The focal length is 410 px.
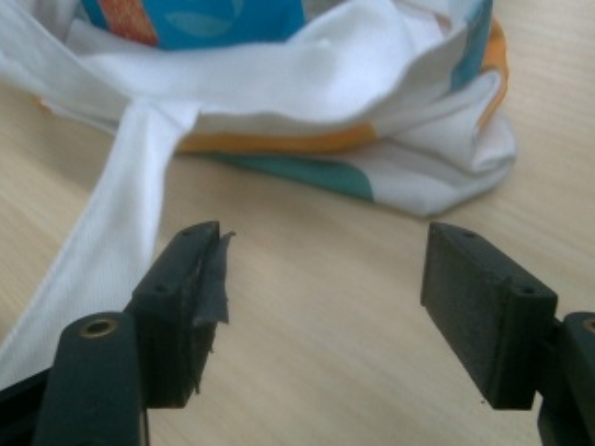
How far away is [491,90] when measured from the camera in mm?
173

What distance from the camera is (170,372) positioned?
71mm

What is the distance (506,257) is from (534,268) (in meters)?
0.107

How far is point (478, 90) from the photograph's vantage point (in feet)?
0.563

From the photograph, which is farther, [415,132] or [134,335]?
[415,132]

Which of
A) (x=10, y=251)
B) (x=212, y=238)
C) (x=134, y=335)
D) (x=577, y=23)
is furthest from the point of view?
(x=577, y=23)

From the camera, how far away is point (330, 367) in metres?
0.153

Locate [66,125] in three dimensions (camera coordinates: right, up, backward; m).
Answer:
(-0.139, 0.059, -0.238)

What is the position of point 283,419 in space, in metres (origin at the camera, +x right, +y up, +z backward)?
(-0.005, -0.071, -0.145)

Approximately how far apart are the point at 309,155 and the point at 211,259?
112mm

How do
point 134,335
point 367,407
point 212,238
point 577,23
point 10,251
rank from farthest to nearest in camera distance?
point 577,23, point 10,251, point 367,407, point 212,238, point 134,335

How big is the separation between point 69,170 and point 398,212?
6.93 inches

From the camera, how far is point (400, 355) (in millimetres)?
154

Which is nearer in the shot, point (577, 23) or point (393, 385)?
point (393, 385)

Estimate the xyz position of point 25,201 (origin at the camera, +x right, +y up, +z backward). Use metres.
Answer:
(-0.144, 0.011, -0.208)

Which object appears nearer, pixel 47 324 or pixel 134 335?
pixel 134 335

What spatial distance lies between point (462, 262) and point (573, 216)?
5.21 inches

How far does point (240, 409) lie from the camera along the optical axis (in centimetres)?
14.8

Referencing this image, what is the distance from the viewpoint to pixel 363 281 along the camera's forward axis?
6.73 inches

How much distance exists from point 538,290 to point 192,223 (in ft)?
0.505

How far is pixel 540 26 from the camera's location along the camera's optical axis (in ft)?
0.830

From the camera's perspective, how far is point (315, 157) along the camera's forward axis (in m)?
0.191
